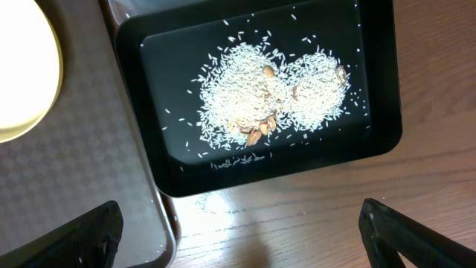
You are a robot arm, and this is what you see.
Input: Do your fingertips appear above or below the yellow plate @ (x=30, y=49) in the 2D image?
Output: below
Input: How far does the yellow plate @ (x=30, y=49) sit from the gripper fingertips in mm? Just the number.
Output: 304
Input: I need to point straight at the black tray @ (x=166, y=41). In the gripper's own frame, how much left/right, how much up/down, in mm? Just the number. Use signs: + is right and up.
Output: [-78, 53]
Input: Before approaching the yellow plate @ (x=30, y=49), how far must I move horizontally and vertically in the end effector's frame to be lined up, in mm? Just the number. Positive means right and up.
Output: [-224, 46]
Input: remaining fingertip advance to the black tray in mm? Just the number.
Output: 212
